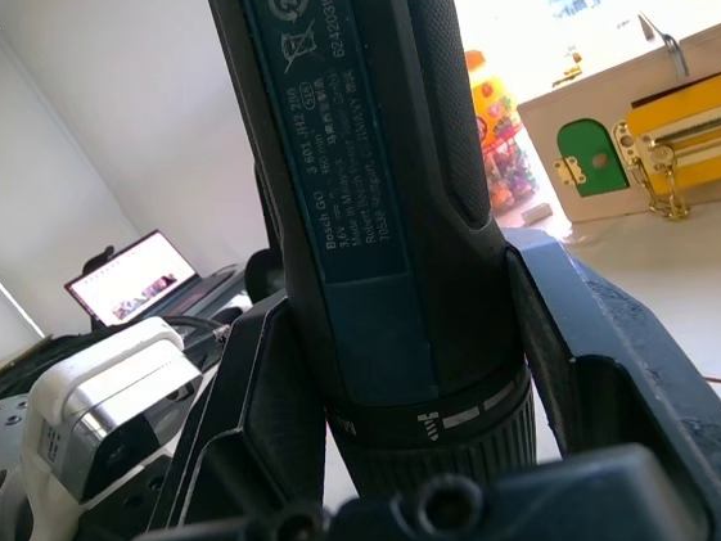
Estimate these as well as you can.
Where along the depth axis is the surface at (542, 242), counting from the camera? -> 0.077 meters
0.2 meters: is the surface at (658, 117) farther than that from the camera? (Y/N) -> Y
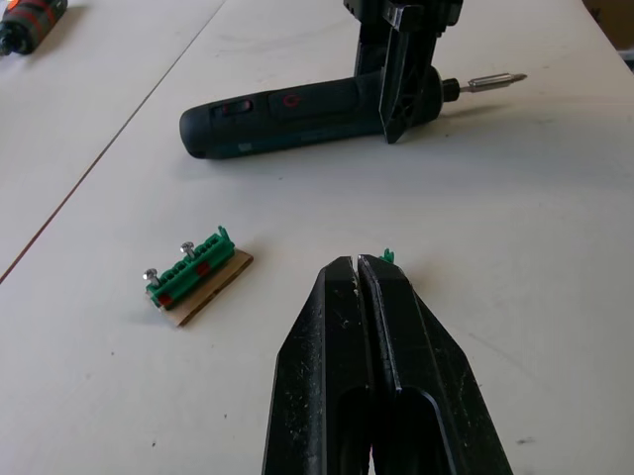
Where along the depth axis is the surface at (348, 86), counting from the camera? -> 0.252 meters
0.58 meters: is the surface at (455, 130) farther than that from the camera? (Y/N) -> N
